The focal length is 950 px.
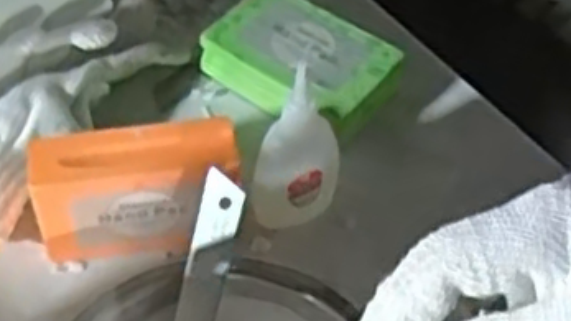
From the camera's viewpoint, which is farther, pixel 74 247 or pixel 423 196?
pixel 423 196

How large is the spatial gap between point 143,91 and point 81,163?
0.353 ft

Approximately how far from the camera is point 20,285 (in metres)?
0.440

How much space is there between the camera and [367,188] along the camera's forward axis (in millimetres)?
487

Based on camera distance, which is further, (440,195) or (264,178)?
(440,195)

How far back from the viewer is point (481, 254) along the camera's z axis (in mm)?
303

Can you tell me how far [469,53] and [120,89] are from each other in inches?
51.32

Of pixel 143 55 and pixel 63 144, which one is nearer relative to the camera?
pixel 63 144

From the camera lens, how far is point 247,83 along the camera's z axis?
1.659 feet

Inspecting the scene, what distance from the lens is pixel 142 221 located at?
1.425ft

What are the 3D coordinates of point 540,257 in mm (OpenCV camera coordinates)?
(81, 31, 301)

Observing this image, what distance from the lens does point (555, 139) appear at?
1.708 m

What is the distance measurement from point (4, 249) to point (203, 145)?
113mm

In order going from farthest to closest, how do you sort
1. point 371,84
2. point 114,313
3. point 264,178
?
point 371,84, point 264,178, point 114,313

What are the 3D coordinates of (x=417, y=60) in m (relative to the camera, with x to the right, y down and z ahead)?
(0.074, -0.056, 0.535)

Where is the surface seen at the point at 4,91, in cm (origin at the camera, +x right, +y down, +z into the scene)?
(-14.1, -3.5, 47.3)

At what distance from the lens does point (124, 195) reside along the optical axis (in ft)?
1.380

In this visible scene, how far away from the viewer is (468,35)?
5.632ft

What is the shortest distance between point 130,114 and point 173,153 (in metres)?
0.095

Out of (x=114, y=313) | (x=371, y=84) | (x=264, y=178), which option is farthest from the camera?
(x=371, y=84)

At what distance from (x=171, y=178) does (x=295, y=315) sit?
81 mm

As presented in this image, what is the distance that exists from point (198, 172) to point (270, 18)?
127 mm

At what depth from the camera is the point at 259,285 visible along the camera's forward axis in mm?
412
